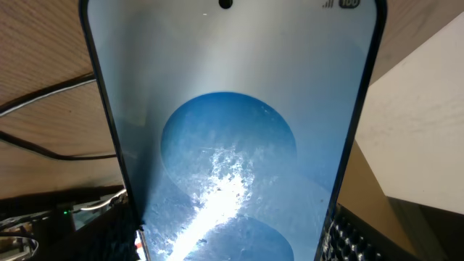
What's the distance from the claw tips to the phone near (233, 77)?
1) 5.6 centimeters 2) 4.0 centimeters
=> 1)
